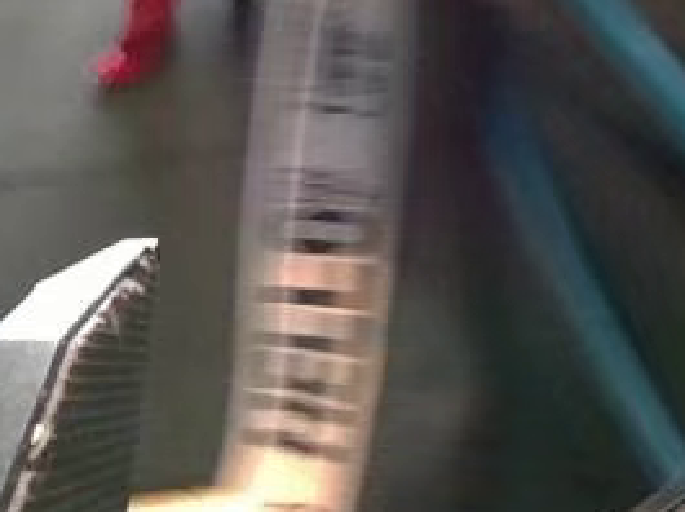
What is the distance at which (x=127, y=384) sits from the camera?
9.6cm

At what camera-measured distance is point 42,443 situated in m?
0.080

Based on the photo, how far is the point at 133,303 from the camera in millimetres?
99

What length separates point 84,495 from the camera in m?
0.084

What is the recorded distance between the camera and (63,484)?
8.1 cm

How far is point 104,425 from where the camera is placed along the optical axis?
0.294 ft
